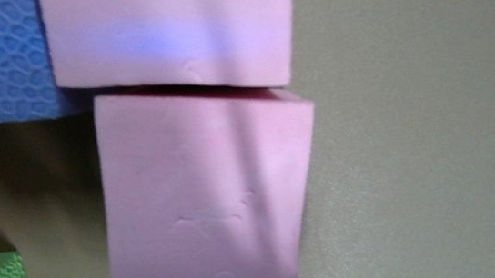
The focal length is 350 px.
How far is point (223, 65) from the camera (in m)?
0.090
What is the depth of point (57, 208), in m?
0.163
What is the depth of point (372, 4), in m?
0.140
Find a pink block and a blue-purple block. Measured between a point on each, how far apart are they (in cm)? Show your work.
Pink block: pixel (126, 26), depth ≈ 8.6 cm
Blue-purple block: pixel (3, 82), depth ≈ 8.9 cm
Offset in the image plane ≈ 3.5 cm
Depth offset = 8.9 − 8.6 = 0.3 cm
Total distance = √(offset in the image plane² + depth offset²) = √(3.5² + 0.3²) = 3.5 cm
